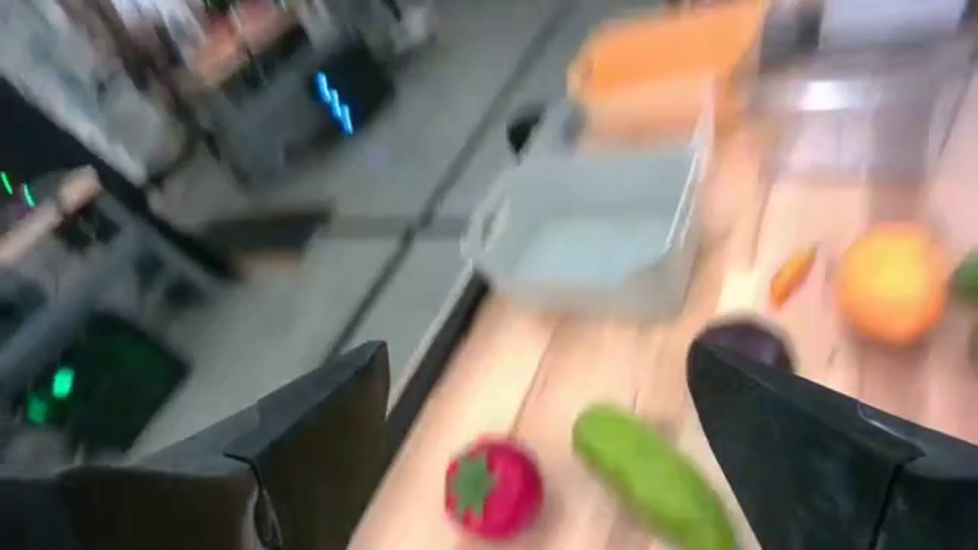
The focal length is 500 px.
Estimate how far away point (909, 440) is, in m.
0.063
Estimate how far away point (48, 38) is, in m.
3.160
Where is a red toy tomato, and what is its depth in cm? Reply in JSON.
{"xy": [494, 482], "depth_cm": 32.1}
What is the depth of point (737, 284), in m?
0.400
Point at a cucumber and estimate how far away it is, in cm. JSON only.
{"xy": [660, 486], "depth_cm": 28.9}
